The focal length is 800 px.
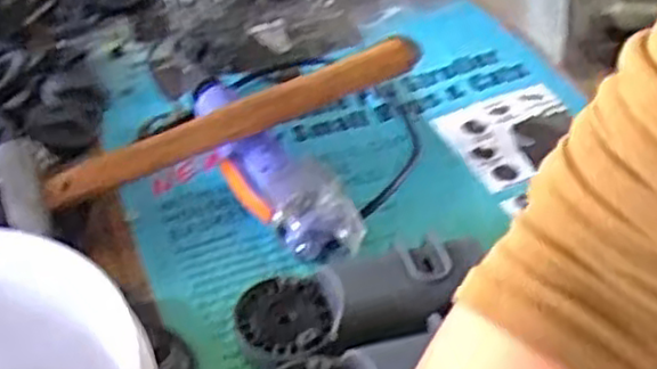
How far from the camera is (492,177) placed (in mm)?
628

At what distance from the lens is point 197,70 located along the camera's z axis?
2.334ft

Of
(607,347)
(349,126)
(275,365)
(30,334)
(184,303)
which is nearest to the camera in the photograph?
(607,347)

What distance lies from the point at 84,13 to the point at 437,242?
1.478 feet

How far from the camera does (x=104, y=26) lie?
0.782 metres

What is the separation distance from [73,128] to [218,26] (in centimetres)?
20.5

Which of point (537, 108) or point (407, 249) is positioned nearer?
point (407, 249)

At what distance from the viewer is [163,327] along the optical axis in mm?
504

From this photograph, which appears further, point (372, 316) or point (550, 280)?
point (372, 316)

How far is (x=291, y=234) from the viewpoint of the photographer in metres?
0.537

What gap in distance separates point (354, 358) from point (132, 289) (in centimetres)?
16.8

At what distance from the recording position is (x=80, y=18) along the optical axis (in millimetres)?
780

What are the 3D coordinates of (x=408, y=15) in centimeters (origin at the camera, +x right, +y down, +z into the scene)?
(7.7, -16.5, 80.5)

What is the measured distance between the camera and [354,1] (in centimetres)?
84.8

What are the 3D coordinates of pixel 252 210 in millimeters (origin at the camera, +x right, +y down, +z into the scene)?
(-55, 19, 578)

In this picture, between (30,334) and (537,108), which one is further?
(537,108)

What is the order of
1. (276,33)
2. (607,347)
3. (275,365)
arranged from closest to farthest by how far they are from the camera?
1. (607,347)
2. (275,365)
3. (276,33)

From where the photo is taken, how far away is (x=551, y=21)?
6.108ft

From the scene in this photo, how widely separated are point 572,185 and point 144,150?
353mm

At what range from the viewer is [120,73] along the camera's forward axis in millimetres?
734

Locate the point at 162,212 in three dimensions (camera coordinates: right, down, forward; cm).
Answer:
(-12.7, 2.1, 60.6)

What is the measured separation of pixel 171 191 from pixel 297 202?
12.6 cm

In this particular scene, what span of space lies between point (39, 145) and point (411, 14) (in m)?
0.385
